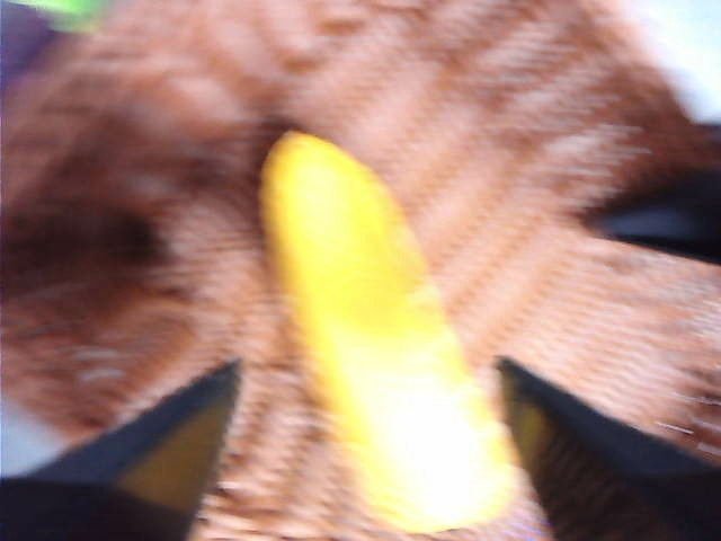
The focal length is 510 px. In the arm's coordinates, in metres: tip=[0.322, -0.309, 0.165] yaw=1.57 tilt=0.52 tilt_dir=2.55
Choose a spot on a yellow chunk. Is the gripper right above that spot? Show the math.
Yellow chunk: pixel (372, 362)
Spot straight below the gripper: (330, 359)
Error right in the picture ~ 0.014 m
Error up in the picture ~ -0.002 m
Picture right, in the arm's axes = (cos(yaw), sin(yaw)) = (cos(1.57), sin(1.57)) = (0.001, 1.000)
Picture up, in the arm's axes = (-sin(yaw), cos(yaw)) = (-1.000, 0.001)
Move = error right * picture right + error up * picture up = 0.014 * (0.001, 1.000) + (-0.002) * (-1.000, 0.001) = (0.002, 0.014) m
New position = tip + move = (0.322, -0.309) + (0.002, 0.014) = (0.324, -0.295) m
Distance to move = sqrt(0.002**2 + 0.014**2) = 0.014 m
Lined up (within 0.02 m)? 0.014 < 0.02, so yes
